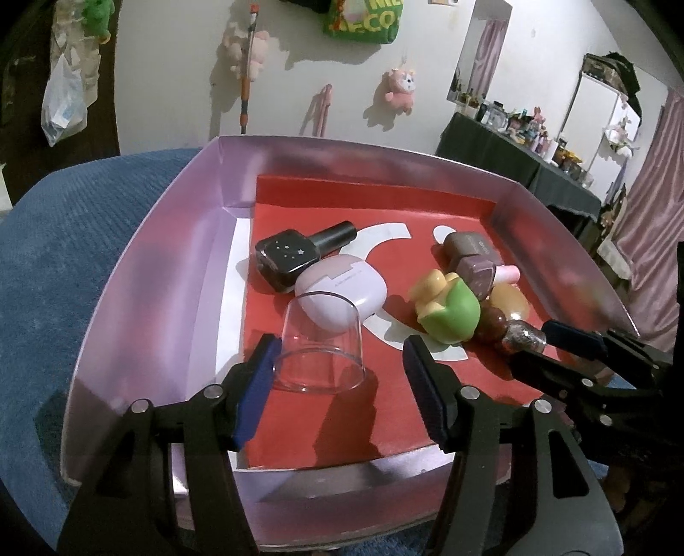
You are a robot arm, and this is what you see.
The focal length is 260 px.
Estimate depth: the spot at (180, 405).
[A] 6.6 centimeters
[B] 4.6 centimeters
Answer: A
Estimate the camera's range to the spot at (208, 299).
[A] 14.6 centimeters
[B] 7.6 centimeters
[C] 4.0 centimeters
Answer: A
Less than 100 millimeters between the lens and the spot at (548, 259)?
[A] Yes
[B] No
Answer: B
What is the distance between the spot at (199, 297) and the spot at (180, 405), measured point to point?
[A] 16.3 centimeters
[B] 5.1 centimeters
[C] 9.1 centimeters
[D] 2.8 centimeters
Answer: C
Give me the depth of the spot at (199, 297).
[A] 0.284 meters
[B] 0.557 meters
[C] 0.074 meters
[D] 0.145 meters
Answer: D
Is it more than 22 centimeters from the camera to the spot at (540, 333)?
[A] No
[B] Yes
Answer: A
